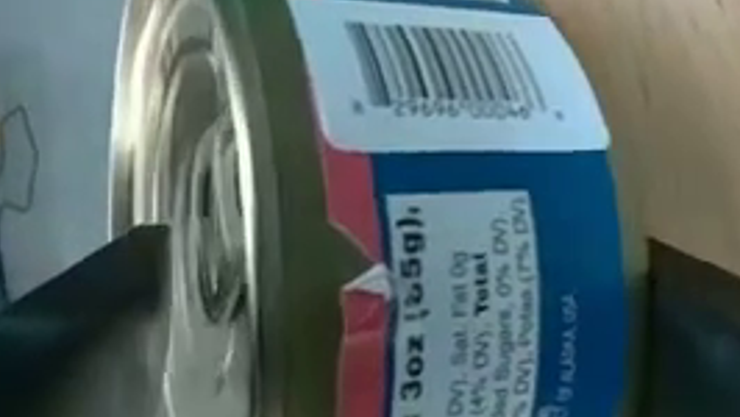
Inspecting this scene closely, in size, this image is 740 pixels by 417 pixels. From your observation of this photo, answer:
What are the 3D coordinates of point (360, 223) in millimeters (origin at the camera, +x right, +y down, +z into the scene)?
(-1, 1, 85)

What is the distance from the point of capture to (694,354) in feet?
0.297

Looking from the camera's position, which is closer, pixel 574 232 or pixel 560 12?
pixel 574 232

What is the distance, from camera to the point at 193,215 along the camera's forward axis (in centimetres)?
11.4

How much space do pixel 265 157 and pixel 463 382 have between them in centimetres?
2.9

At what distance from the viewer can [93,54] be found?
206.5 cm

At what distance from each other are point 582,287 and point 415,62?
0.094 ft

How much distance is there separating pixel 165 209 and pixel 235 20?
0.043 meters

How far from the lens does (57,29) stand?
2.198m

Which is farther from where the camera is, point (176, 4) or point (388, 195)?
point (176, 4)

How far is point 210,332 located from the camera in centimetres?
10.6

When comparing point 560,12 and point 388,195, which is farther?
point 560,12

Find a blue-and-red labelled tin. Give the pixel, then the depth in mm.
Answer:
(376, 293), 85 mm

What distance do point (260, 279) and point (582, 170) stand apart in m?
0.037

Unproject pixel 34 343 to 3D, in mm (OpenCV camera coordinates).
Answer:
(-26, 11, 71)

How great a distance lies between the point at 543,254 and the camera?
0.093 metres

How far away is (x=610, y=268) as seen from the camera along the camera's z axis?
9.6 cm

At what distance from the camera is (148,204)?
131 mm
